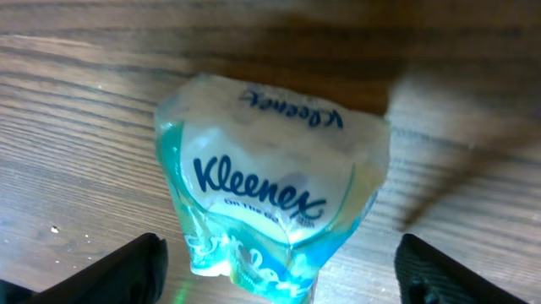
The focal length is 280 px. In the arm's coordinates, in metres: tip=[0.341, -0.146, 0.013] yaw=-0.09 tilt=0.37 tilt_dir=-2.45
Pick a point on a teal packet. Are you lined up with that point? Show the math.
Teal packet: pixel (273, 157)
Going straight down, the gripper lands at: (268, 249)
Gap right in the picture: about 0.002 m
Gap up in the picture: about 0.051 m
Picture right, in the arm's axes = (cos(yaw), sin(yaw)) = (cos(-0.09), sin(-0.09)) = (0.996, -0.090)
Picture up, in the arm's axes = (-sin(yaw), cos(yaw)) = (0.090, 0.996)
Move = gap right * picture right + gap up * picture up = 0.002 * (0.996, -0.090) + 0.051 * (0.090, 0.996) = (0.007, 0.051) m
New position = tip + move = (0.341, -0.146) + (0.007, 0.051) = (0.348, -0.095) m
Length of the move = sqrt(0.007^2 + 0.051^2) = 0.051 m
Lined up (within 0.02 m)? 0.051 >= 0.02, so no
